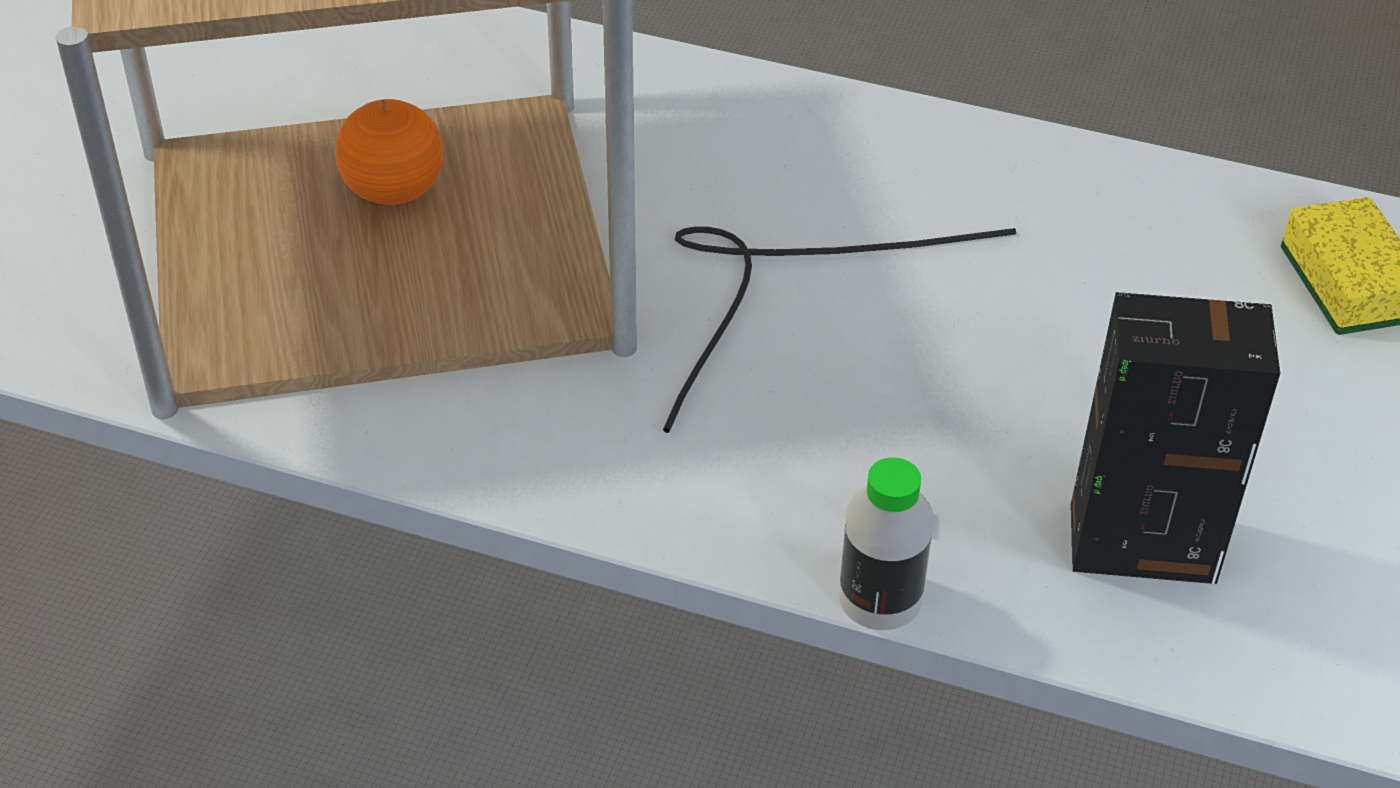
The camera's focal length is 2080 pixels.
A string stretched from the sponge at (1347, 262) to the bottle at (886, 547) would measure 0.44 m.
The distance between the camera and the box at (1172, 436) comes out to 1.17 m.
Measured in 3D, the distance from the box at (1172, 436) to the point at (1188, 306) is 0.07 m.
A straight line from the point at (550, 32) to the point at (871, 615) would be 0.53 m long.
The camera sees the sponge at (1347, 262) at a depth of 1.41 m.
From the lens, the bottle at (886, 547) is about 1.18 m away.
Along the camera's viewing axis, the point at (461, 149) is 1.52 m out.
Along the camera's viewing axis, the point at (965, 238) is 1.47 m out.
